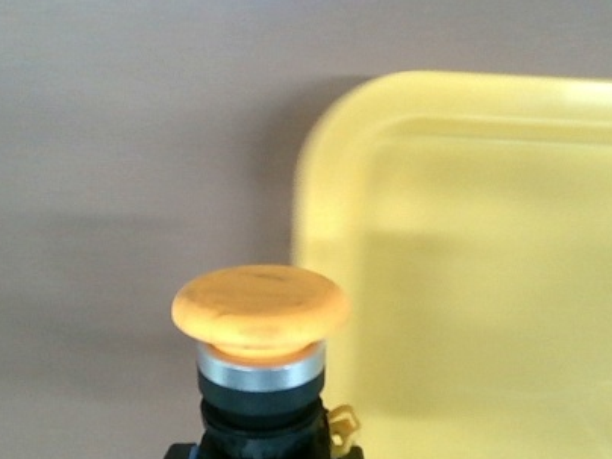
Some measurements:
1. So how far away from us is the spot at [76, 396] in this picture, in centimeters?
25.0 cm
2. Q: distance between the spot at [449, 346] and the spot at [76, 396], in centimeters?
16.2 cm
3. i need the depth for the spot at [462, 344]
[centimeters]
24.3 cm
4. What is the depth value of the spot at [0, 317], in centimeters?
23.8 cm
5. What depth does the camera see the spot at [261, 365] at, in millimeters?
118 mm
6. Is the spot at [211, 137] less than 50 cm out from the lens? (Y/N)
Y
